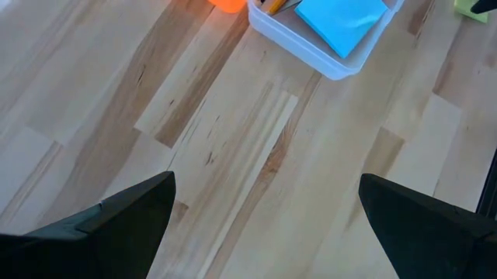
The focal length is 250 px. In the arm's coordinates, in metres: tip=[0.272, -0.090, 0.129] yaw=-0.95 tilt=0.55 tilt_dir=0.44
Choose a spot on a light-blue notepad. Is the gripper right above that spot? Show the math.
Light-blue notepad: pixel (341, 18)
Going straight down, the gripper lands at: (245, 189)
Gap right in the image: about 0.104 m
Gap up in the image: about 0.181 m
Image right, in the arm's axes = (cos(yaw), sin(yaw)) = (cos(-0.95), sin(-0.95)) = (0.582, -0.813)
Image up, in the arm's axes = (-sin(yaw), cos(yaw)) = (0.813, 0.582)
Move = gap right * image right + gap up * image up = 0.104 * (0.582, -0.813) + 0.181 * (0.813, 0.582) = (0.208, 0.021) m
Goal = tip + move = (0.272, -0.090) + (0.208, 0.021) = (0.480, -0.069) m
Distance to move = sqrt(0.208^2 + 0.021^2) = 0.209 m
Lined up (within 0.02 m)? 0.209 >= 0.02, so no
